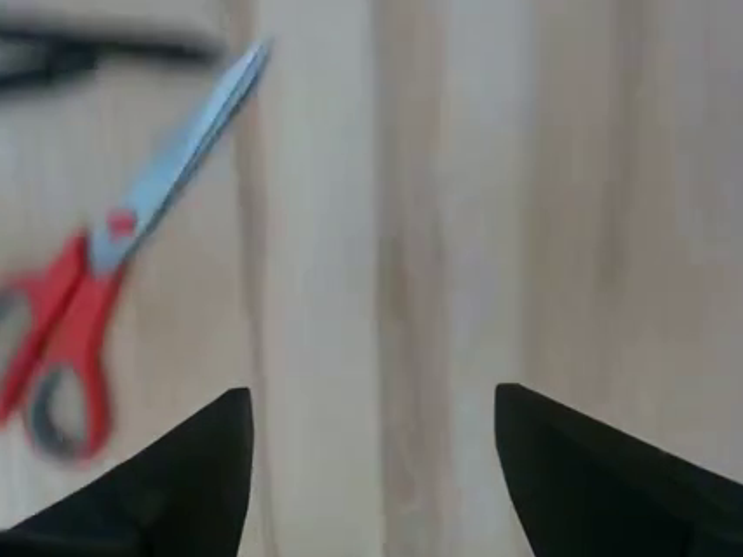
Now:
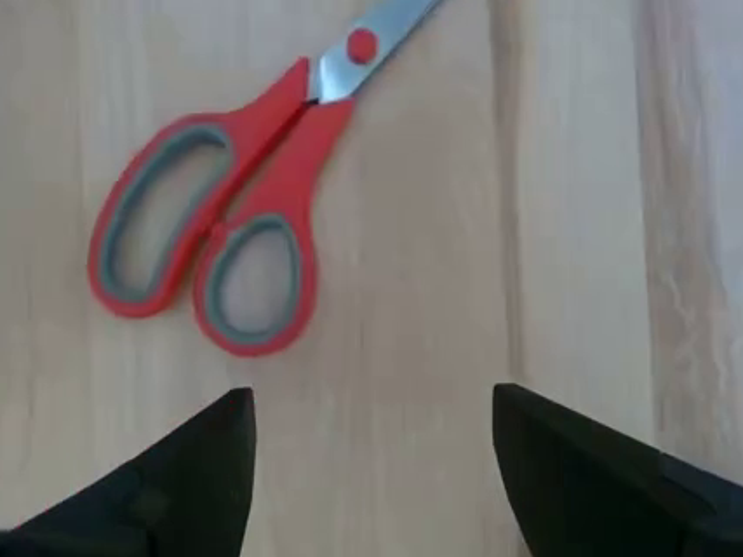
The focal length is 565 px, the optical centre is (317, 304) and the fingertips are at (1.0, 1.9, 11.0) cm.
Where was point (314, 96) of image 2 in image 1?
[89, 268]
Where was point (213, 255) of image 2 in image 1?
[33, 389]
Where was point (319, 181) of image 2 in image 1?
[108, 334]
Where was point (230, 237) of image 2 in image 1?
[44, 377]
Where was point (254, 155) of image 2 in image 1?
[47, 319]
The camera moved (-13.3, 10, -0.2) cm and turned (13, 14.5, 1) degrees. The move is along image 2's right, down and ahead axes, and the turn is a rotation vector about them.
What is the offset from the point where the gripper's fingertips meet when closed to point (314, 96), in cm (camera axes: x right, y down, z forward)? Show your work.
In image 1: (89, 268)
Lens distortion: small
With the camera's turn undone = (89, 268) rotated by (-13, -14.5, -1) degrees = (-105, 408)
Shift in x = -105 - 314 = -419 px
Pixels from centre = -105 - 317 = -422 px
Depth = (focal length * move right - pixels from centre * move ahead) / shift = (565 * (-13.3) - (-422) * (-0.2)) / (-419) = (-7514.5 - 84.4) / (-419) = -7598.9 / (-419) = 18.1 cm
Right of the camera = (x - centre x) * depth / focal length = (314 - 317) * 18.1 / 565 = -0.1 cm
Down from the camera = (y - centre y) * depth / focal length = (96 - 304) * 18.1 / 565 = -6.7 cm
From the fingertips = (right, down, depth) - fingertips = (-0.1, -6.7, 18.1) - (1.0, 1.9, 11.0) = (-1.1, -8.6, 7.1) cm
Would the fingertips close on that exact spot? no
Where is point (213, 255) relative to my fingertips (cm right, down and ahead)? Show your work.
In image 1: (33, 389)
Lens distortion: small
With the camera's turn undone = (33, 389) rotated by (-13, -14.5, -1) degrees = (-206, 568)
Shift in x = -206 - 213 = -419 px
Pixels from centre = -206 - 317 = -523 px
Depth = (focal length * move right - pixels from centre * move ahead) / shift = (565 * (-13.3) - (-523) * (-0.2)) / (-419) = (-7514.5 - 104.6) / (-419) = -7619.1 / (-419) = 18.2 cm
Right of the camera = (x - centre x) * depth / focal length = (213 - 317) * 18.2 / 565 = -3.4 cm
Down from the camera = (y - centre y) * depth / focal length = (255 - 304) * 18.2 / 565 = -1.6 cm
From the fingertips = (right, down, depth) - fingertips = (-3.4, -1.6, 18.2) - (1.0, 1.9, 11.0) = (-4.4, -3.5, 7.2) cm
Would the fingertips close on that exact spot? no
